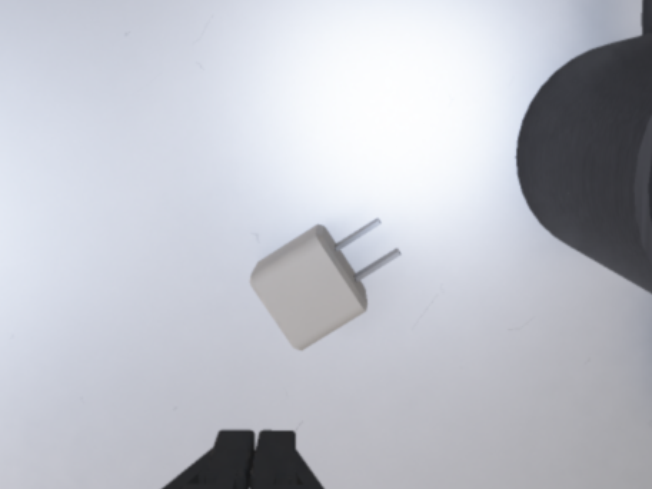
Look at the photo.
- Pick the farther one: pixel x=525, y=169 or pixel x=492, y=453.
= pixel x=492, y=453
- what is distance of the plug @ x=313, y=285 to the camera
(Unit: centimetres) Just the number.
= 21.2
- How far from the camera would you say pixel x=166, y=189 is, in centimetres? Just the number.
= 23.3
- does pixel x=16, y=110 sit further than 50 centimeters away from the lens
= Nope
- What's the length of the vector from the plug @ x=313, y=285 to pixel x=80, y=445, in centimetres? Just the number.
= 12.0
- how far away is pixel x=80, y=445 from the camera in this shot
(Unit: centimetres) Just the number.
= 25.4
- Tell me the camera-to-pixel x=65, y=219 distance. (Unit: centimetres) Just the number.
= 23.6
